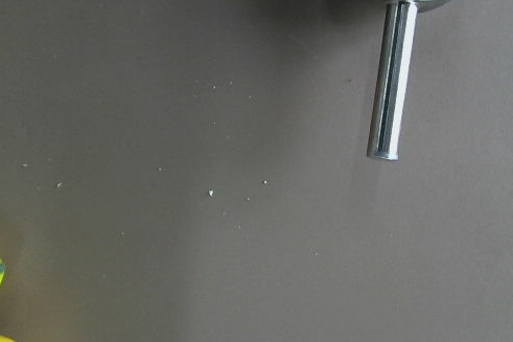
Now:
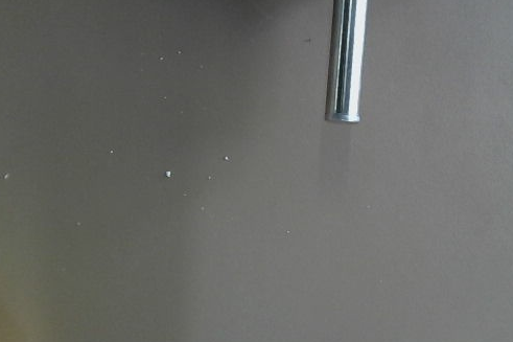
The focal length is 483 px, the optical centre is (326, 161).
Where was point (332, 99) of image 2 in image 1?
[375, 138]
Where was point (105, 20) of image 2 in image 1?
[166, 48]
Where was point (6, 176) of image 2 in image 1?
[59, 185]
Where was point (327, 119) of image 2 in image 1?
[369, 156]
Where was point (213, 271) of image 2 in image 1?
[244, 286]
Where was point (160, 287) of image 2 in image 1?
[193, 298]
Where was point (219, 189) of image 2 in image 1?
[256, 210]
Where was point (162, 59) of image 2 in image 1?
[215, 87]
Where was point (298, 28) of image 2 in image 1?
[340, 69]
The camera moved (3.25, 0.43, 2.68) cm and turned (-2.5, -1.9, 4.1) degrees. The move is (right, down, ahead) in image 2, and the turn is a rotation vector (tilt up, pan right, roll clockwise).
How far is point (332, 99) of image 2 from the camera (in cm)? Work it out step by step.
Same point in image 1: (375, 138)
Lens distortion: small
With the camera's turn undone = (375, 138) rotated by (2.5, 1.9, -4.1) degrees = (389, 113)
Shift in x = 389 - 332 = 57 px
Pixels from centre = 389 - 326 = 63 px
Depth = (focal length · move right - pixels from centre · move ahead) / shift = (483 · 3.25 - 63 · 2.68) / 57 = (1569.75 - 168.84) / 57 = 1400.91 / 57 = 24.6 cm
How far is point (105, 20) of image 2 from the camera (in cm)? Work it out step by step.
Same point in image 1: (166, 48)
Lens distortion: small
With the camera's turn undone = (166, 48) rotated by (2.5, 1.9, -4.1) degrees = (174, 38)
Shift in x = 174 - 105 = 69 px
Pixels from centre = 174 - 326 = -152 px
Depth = (focal length · move right - pixels from centre · move ahead) / shift = (483 · 3.25 - (-152) · 2.68) / 69 = (1569.75 - (-407.36)) / 69 = 1977.11 / 69 = 28.7 cm
